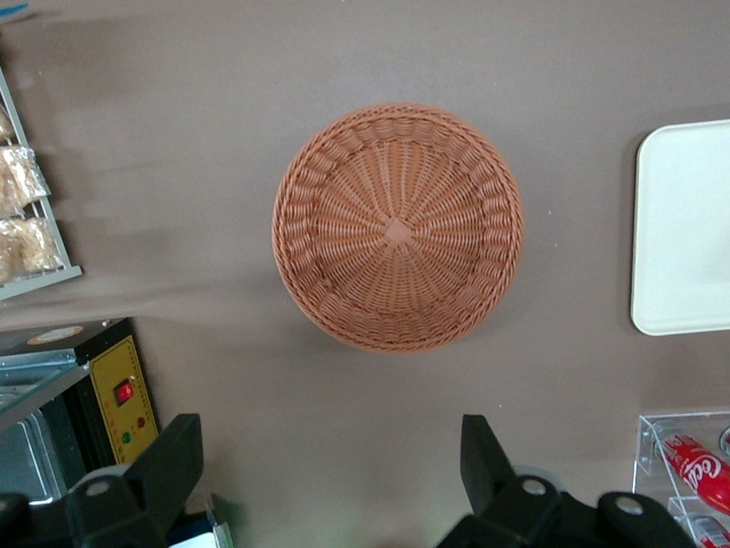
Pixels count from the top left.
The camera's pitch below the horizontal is 77 degrees.
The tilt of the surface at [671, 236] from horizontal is 0 degrees.
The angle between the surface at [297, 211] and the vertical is 36 degrees.
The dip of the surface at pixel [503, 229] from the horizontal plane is 57 degrees.
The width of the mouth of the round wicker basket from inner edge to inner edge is 0.274 m.
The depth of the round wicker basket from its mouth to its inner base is 0.044 m.
